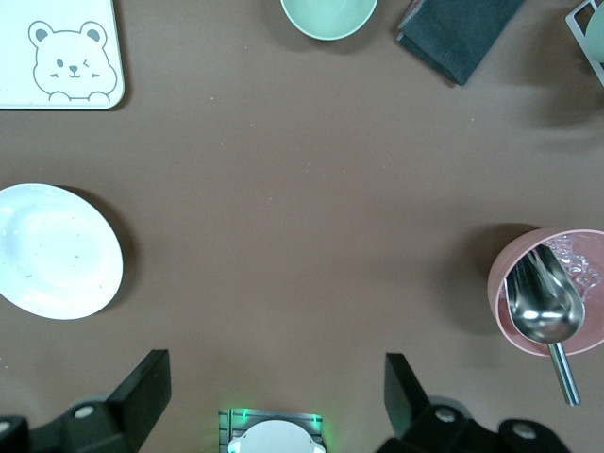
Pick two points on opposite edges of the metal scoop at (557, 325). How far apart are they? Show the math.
Real size ≈ 8.1 cm
Edges: (534, 341), (583, 308)
Size in the image = √((583 − 534)² + (341 − 308)²) = 59 px
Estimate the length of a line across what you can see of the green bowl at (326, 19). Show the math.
Real size ≈ 9.4 cm
Edges: (290, 20), (366, 20)
Size in the image = 366 − 290 = 76 px
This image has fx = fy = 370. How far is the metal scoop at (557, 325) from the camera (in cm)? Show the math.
Depth = focal length × real size / size in the image = 370 × 8.1 / 59 = 50.8 cm
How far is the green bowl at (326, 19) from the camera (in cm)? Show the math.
Depth = focal length × real size / size in the image = 370 × 9.4 / 76 = 45.8 cm
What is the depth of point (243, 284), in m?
0.60
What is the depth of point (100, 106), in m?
0.51
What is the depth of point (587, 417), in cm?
67.7
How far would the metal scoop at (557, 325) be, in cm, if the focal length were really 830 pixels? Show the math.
Depth = focal length × real size / size in the image = 830 × 8.1 / 59 = 113.9 cm
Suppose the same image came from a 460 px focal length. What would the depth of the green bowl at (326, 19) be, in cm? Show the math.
Depth = focal length × real size / size in the image = 460 × 9.4 / 76 = 56.9 cm
